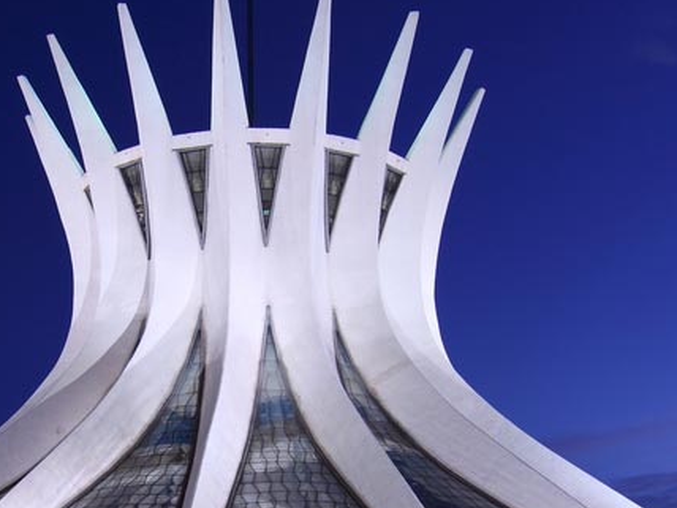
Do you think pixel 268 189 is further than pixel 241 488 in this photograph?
Yes

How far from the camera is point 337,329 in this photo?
90.0 feet

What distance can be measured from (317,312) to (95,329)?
519 centimetres

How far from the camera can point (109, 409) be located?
2409 centimetres

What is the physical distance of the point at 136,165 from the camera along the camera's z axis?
2805 cm

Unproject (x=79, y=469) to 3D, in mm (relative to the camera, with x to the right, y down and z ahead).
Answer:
(-4977, 4136, 23453)

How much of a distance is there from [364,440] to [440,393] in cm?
320

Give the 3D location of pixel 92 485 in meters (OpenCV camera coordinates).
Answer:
(-4.79, 4.50, 23.74)

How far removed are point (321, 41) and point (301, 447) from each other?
8316 millimetres

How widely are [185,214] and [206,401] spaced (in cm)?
479

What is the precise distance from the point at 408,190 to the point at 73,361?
8565 millimetres

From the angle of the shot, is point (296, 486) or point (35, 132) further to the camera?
point (35, 132)

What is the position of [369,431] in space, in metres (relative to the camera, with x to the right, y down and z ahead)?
(0.58, 3.36, 23.49)

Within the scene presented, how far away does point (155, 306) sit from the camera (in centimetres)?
2684

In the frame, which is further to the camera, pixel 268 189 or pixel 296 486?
pixel 268 189

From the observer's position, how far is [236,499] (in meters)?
22.7

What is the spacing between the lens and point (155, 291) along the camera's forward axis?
26.9 m

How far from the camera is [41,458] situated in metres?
25.1

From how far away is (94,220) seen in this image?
2900 centimetres

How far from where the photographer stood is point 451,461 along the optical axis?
2501 cm

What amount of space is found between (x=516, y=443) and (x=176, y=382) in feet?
24.2
